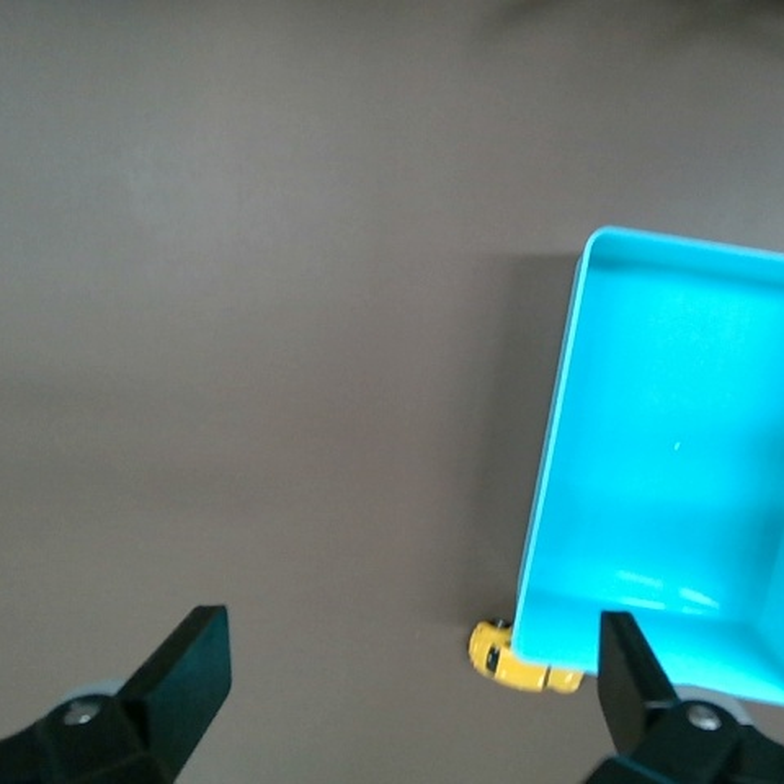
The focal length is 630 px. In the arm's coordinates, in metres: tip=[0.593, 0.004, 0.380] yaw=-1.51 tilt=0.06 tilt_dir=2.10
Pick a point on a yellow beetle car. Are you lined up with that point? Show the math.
Yellow beetle car: at (495, 662)
Spot straight below the gripper: (469, 399)
Gap right in the picture ≈ 0.023 m
Gap up in the picture ≈ -0.228 m
Picture right, in the arm's axes = (cos(yaw), sin(yaw)) = (cos(-1.51), sin(-1.51)) = (0.061, -0.998)
Picture up, in the arm's axes = (-sin(yaw), cos(yaw)) = (0.998, 0.061)
Move = gap right × picture right + gap up × picture up = 0.023 × (0.061, -0.998) + (-0.228) × (0.998, 0.061) = (-0.226, -0.037) m
New position = tip + move = (0.593, 0.004) + (-0.226, -0.037) = (0.367, -0.033) m
Distance to move = √((-0.226)² + (-0.037)²) = 0.229 m
Lined up (within 0.02 m)? 0.229 ≥ 0.02, so no
